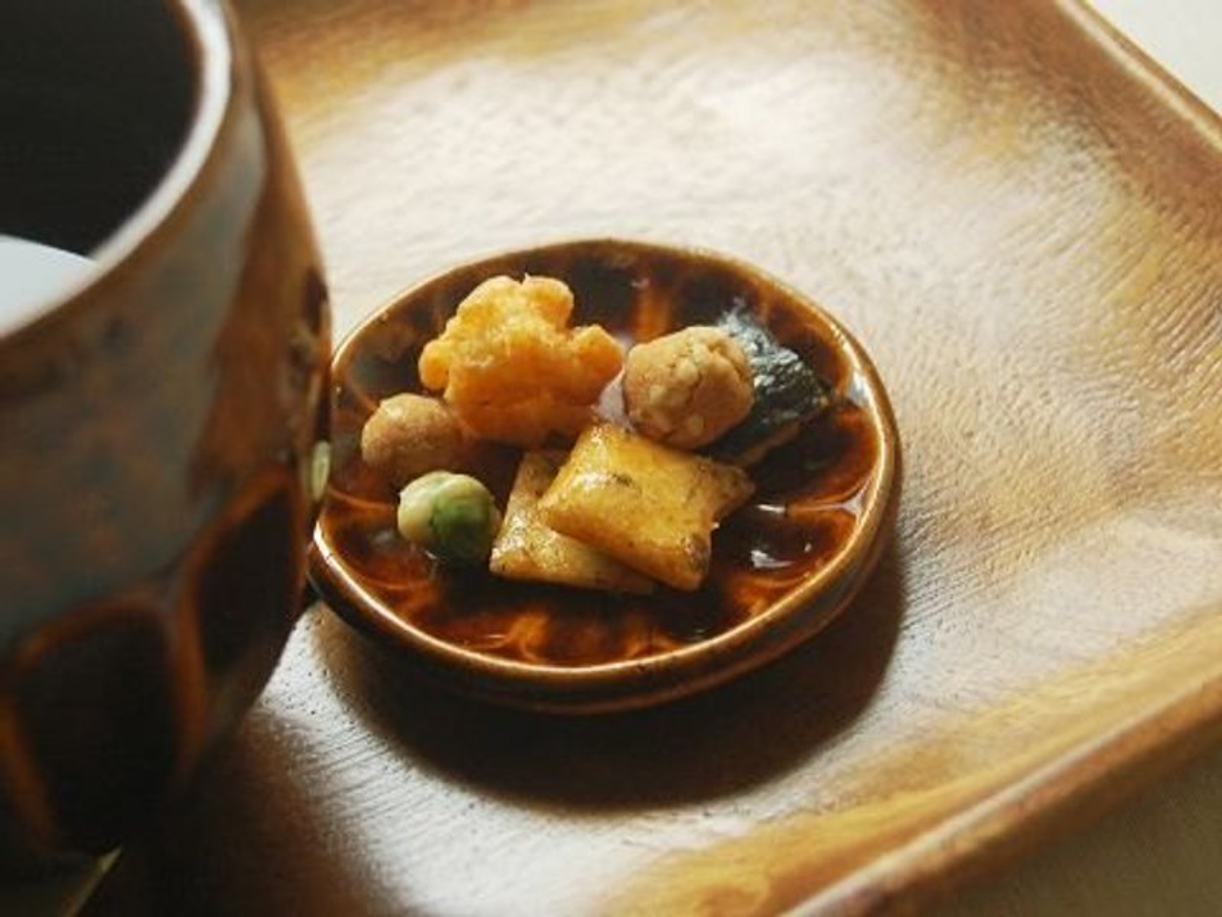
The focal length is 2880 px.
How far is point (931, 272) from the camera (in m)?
0.506
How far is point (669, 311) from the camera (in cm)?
49.6
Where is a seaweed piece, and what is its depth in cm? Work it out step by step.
Location: (772, 393)
Edges: (762, 457), (770, 332)
Apparent size = √((770 - 762)² + (457 - 332)²) = 125 px
Physical size ≈ 2.0 cm
Depth = focal length · physical size / apparent size = 2880 · 2.0 / 125 = 46.1 cm
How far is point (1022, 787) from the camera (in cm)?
40.9
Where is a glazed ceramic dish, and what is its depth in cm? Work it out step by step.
Location: (602, 630)
Edges: (318, 552), (895, 460)
Apparent size = √((895 - 318)² + (552 - 460)²) = 584 px
Physical size ≈ 9.2 cm
Depth = focal length · physical size / apparent size = 2880 · 9.2 / 584 = 45.4 cm
